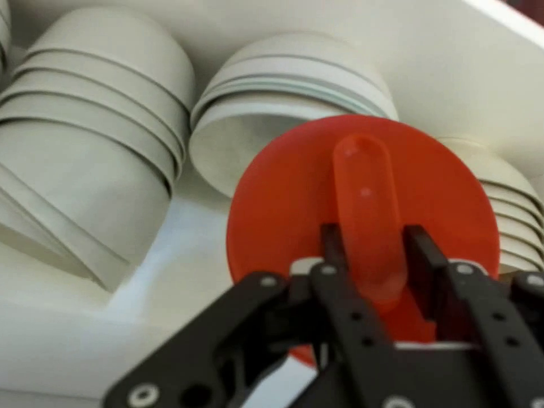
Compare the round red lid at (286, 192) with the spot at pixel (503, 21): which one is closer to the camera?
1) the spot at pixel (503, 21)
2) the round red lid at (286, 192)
2)
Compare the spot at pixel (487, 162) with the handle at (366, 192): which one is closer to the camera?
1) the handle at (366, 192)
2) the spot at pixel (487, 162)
1)
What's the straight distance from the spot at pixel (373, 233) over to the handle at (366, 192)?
1.7 centimeters
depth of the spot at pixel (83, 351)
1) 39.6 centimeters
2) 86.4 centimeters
1)
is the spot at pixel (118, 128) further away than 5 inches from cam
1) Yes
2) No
1)
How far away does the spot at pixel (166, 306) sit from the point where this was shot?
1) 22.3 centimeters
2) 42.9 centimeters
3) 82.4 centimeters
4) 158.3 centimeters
2)
